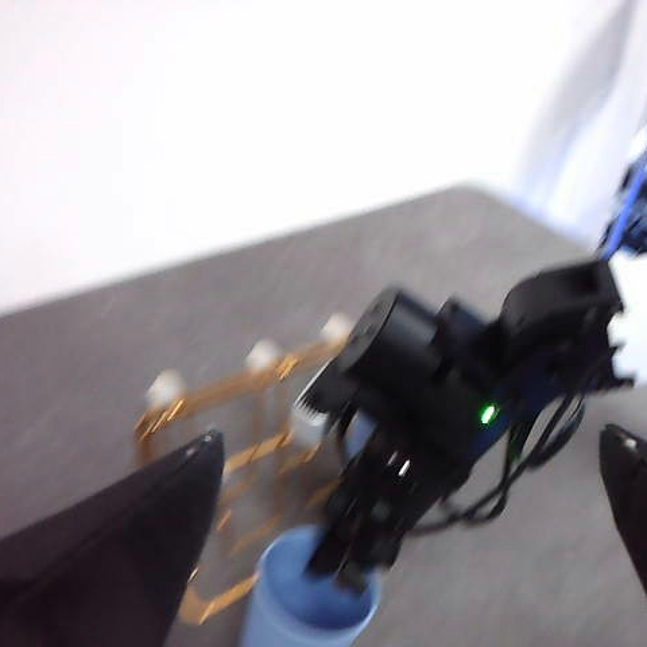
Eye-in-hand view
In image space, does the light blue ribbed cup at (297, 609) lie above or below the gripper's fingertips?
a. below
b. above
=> a
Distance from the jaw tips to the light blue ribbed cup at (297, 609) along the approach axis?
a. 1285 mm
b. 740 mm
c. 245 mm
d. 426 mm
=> c
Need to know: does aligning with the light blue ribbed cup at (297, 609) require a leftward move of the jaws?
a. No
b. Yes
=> b
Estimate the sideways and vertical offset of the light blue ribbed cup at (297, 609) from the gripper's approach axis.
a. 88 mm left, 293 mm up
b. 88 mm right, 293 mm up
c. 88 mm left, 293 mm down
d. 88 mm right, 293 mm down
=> c
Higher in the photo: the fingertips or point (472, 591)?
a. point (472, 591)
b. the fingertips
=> b
